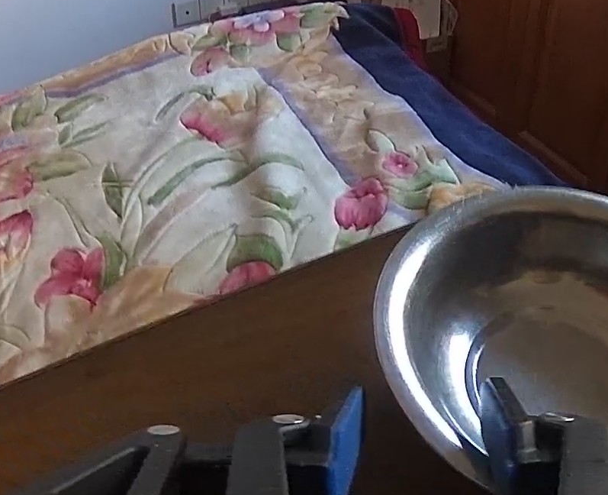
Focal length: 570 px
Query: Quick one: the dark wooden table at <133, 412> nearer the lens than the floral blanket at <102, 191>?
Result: yes
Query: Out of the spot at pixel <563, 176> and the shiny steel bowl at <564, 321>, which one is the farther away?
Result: The more distant is the spot at pixel <563, 176>.
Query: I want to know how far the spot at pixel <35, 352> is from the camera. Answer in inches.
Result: I'd estimate 22.1in.
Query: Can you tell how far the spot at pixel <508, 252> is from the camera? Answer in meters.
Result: It's 0.197m away.
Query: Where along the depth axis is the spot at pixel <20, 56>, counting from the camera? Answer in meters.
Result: Depth: 1.584m.
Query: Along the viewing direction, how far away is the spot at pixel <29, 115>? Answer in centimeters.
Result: It's roughly 93.1cm from the lens.
